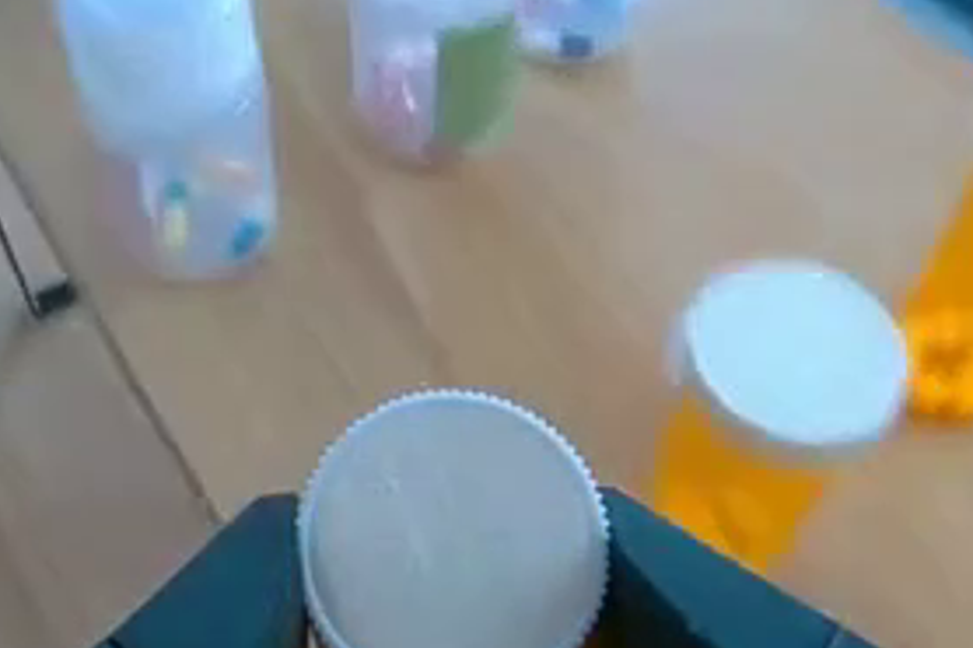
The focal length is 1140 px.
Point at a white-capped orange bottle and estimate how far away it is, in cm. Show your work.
Pixel: (449, 548)
Opposite edges: (299, 551), (607, 551)
Size in pixels = 607 - 299 = 308 px
Physical size: about 2.5 cm
Distance from the camera = focal length * physical size / size in pixels = 1140 * 2.5 / 308 = 9.3 cm
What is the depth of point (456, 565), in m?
0.089
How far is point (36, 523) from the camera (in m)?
0.359
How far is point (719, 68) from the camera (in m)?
0.260
